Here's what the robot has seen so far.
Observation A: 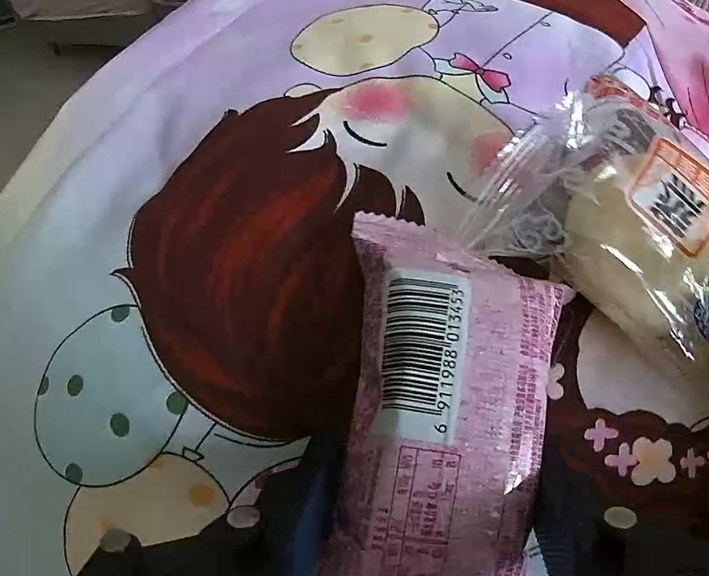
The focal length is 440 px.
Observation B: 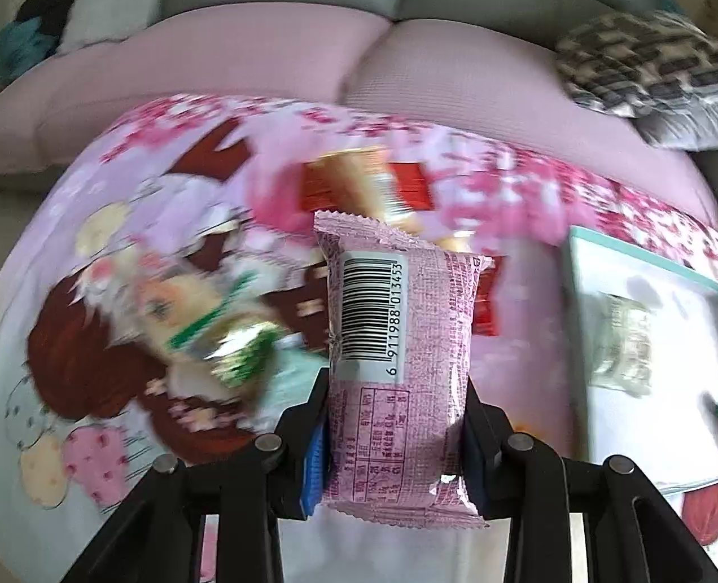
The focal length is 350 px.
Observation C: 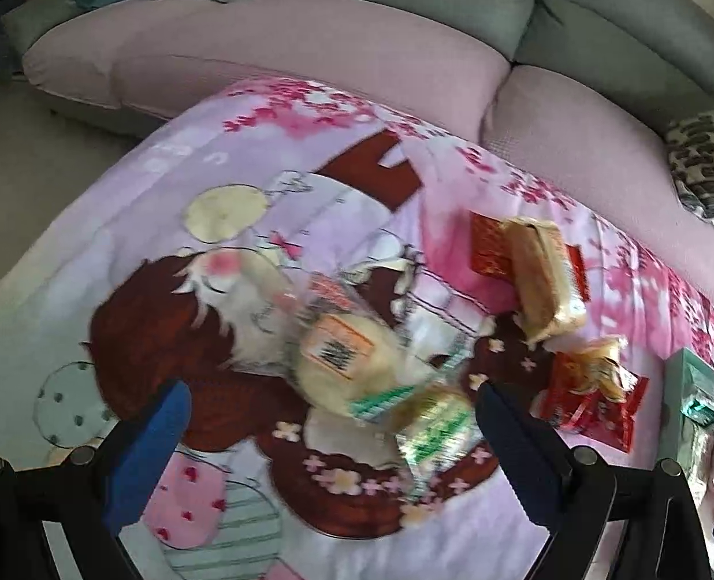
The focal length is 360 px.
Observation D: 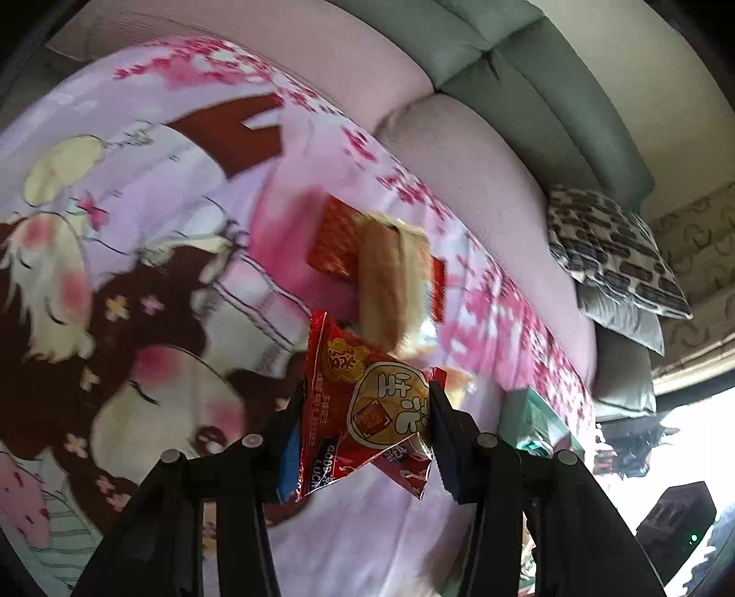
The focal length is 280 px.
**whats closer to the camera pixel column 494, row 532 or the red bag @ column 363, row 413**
pixel column 494, row 532

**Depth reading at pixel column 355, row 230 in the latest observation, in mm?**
198

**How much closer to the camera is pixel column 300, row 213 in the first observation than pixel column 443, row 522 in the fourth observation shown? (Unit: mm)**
34

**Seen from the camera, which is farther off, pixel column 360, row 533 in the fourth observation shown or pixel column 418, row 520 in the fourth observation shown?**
pixel column 418, row 520 in the fourth observation shown

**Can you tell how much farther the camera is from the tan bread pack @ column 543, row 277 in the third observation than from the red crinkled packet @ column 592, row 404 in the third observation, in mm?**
45

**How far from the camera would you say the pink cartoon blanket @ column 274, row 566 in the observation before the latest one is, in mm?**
147

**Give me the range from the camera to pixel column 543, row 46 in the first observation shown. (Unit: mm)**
172

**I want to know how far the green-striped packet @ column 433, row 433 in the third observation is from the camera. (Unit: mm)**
171

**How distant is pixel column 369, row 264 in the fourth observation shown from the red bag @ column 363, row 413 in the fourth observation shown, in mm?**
102

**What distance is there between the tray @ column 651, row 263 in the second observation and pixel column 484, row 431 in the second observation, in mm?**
335

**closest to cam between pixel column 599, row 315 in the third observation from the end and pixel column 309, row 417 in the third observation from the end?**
pixel column 309, row 417 in the third observation from the end

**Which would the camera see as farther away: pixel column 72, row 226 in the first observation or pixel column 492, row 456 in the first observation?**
pixel column 72, row 226 in the first observation

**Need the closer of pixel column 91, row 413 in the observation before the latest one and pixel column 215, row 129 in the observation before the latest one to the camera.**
pixel column 91, row 413 in the observation before the latest one

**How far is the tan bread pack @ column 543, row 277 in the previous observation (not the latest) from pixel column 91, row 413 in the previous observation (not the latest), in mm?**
315

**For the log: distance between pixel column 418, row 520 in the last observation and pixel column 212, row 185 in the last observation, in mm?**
271

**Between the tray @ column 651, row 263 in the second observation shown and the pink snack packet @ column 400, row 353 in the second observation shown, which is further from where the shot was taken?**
tray

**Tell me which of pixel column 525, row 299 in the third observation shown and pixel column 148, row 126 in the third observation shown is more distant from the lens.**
pixel column 148, row 126 in the third observation shown

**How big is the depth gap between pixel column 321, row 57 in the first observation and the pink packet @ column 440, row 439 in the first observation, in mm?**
90

